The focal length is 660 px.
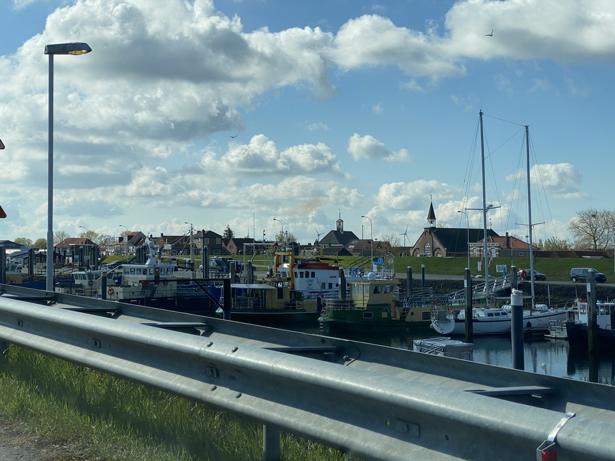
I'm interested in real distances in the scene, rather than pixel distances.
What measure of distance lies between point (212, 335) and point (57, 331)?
152 cm

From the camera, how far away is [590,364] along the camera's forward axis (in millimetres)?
31109

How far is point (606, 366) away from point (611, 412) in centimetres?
3122

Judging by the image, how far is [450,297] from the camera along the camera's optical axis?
52094mm

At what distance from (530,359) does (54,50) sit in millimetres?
26174

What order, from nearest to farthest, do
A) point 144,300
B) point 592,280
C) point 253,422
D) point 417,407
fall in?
point 417,407, point 253,422, point 592,280, point 144,300

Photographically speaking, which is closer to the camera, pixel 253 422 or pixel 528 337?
pixel 253 422

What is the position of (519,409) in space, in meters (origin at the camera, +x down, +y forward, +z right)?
(0.65, 2.38, 0.76)

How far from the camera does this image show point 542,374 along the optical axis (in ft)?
9.92

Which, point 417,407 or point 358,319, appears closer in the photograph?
point 417,407

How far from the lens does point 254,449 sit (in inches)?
153

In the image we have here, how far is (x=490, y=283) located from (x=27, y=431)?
56.1 m

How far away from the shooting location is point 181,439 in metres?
4.13

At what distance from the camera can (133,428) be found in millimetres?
4469

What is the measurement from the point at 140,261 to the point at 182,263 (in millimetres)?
11032

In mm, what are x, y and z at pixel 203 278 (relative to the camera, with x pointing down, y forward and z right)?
(3618, 49875, -7897)

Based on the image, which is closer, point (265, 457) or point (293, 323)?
point (265, 457)

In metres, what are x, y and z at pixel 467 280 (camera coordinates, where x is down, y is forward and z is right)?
(2.46, 32.62, 7.93)

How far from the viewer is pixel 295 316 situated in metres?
42.2

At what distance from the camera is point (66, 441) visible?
14.6 feet

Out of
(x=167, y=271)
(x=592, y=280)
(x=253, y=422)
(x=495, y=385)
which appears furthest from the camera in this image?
(x=167, y=271)

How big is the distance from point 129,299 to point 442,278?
40860 millimetres

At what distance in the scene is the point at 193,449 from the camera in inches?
155
